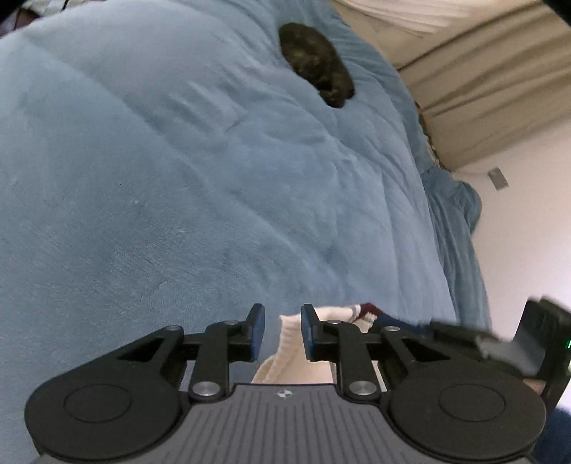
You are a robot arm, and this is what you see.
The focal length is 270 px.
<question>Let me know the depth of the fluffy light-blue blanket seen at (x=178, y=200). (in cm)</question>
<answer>18.5 cm</answer>
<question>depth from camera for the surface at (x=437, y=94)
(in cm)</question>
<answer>109.1 cm</answer>
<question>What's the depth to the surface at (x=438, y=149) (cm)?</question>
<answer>136.3 cm</answer>
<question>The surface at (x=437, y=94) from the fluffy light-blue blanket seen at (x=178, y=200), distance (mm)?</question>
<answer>1512 mm</answer>
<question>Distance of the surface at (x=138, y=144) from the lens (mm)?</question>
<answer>165 mm</answer>
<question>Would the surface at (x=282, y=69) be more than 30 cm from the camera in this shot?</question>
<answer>yes</answer>
